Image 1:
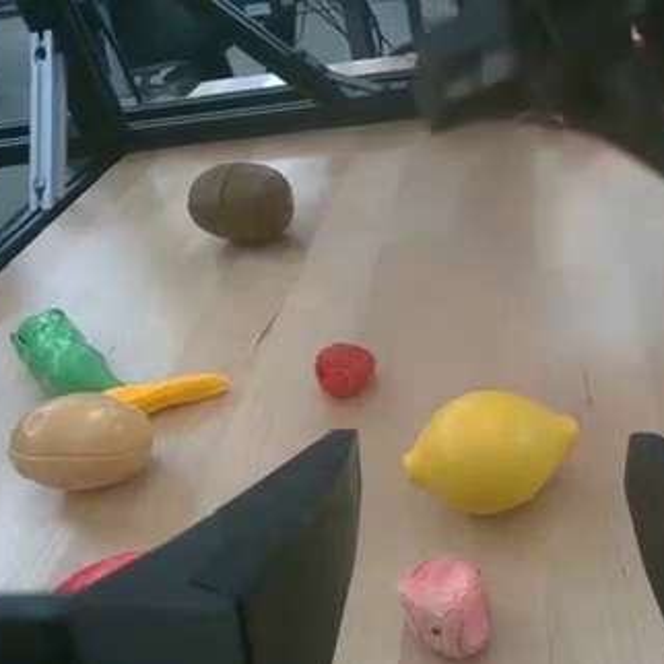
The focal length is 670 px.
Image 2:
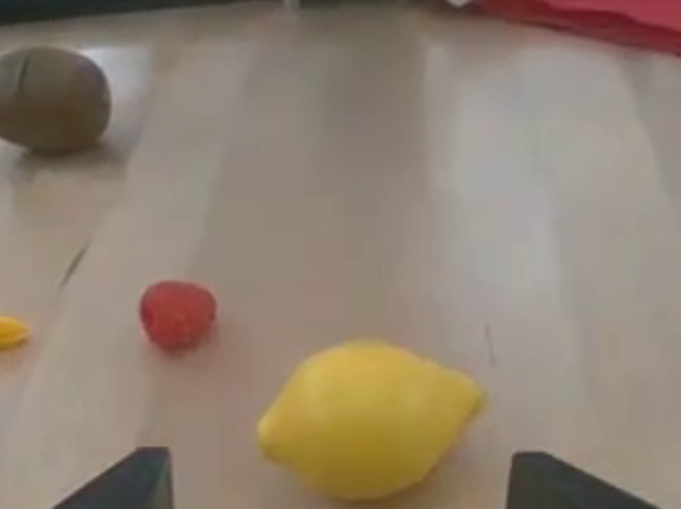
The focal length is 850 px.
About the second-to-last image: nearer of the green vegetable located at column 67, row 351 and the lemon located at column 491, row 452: lemon
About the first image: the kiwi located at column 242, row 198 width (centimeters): 6.5
